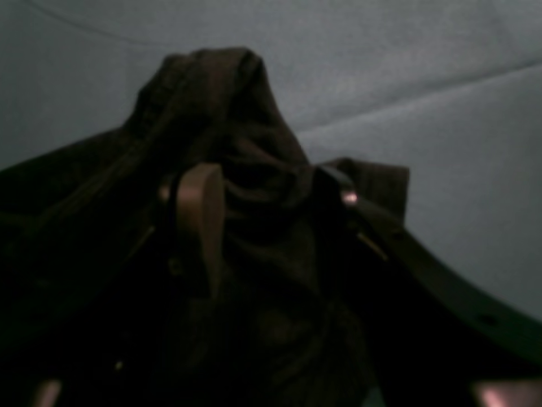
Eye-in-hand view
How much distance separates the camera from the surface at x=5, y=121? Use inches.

7.1 inches

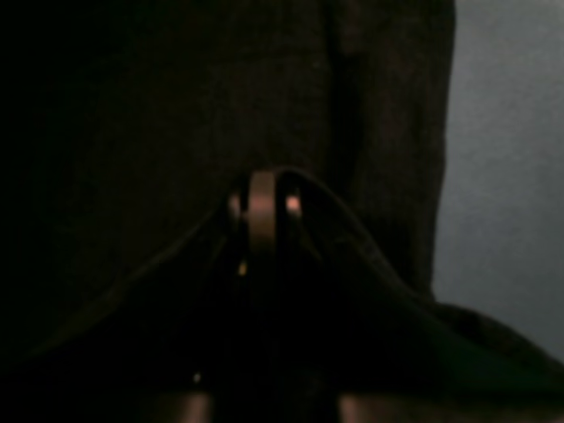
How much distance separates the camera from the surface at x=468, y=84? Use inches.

7.1 inches

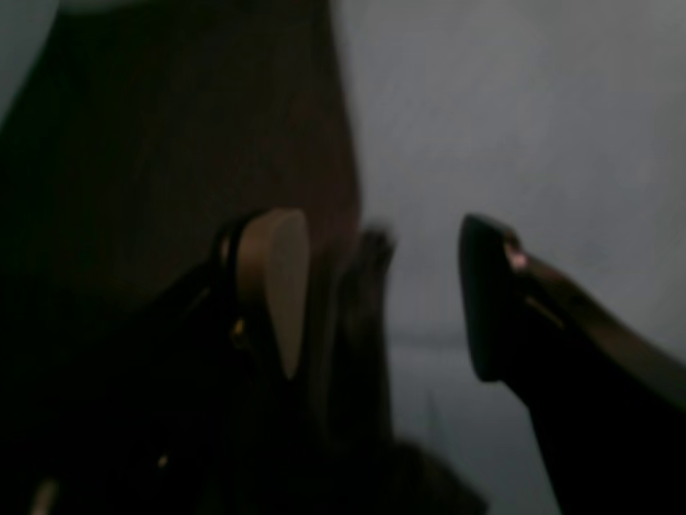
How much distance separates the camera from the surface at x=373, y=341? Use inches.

6.9 inches

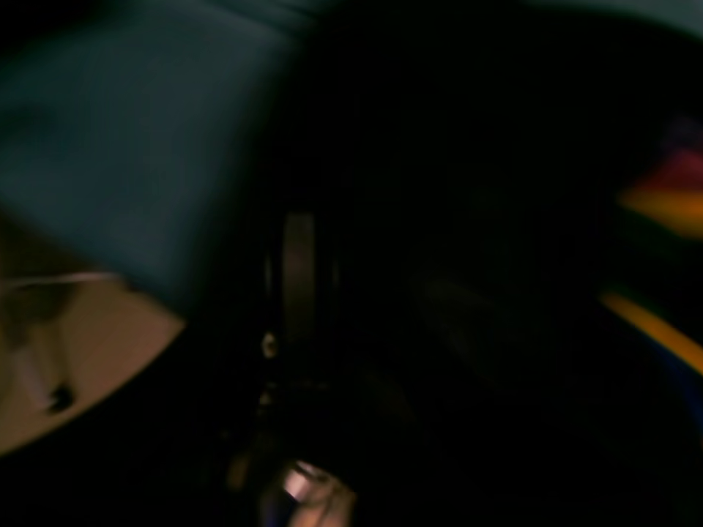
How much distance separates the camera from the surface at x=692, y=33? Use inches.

7.4 inches

